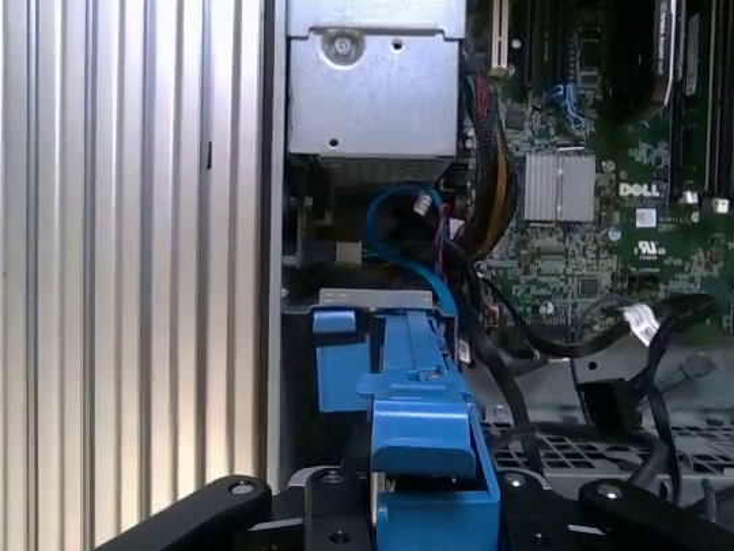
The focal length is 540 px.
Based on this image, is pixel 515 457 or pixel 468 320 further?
pixel 515 457

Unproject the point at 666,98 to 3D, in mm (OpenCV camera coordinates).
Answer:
(155, -91, 275)

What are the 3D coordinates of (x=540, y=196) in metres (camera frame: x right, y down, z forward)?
(0.108, -0.049, 0.335)

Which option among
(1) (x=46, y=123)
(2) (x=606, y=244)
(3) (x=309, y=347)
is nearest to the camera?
(3) (x=309, y=347)

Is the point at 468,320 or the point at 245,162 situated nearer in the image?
the point at 468,320

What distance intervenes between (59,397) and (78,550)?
0.109 meters

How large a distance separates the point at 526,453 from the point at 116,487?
285mm

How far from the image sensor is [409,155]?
0.199 metres

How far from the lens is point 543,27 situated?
33.7 centimetres

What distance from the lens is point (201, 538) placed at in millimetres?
92

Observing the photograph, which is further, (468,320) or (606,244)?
(606,244)

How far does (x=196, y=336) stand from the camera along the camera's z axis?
14.63 inches

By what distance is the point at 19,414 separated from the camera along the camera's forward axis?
37.3 cm

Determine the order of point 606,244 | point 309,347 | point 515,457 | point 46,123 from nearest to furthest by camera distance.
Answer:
point 309,347 < point 515,457 < point 606,244 < point 46,123

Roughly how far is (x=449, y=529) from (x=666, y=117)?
0.332m

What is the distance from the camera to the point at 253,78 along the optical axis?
369mm

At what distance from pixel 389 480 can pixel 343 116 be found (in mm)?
135

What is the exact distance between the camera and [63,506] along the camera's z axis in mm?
374

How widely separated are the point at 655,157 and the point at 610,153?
0.095 ft

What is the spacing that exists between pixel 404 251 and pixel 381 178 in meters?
0.046

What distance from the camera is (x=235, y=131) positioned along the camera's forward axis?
36.9 centimetres

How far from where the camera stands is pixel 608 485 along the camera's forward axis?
112 mm

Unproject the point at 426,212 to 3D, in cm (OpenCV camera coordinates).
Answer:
(3.0, -3.2, 27.2)
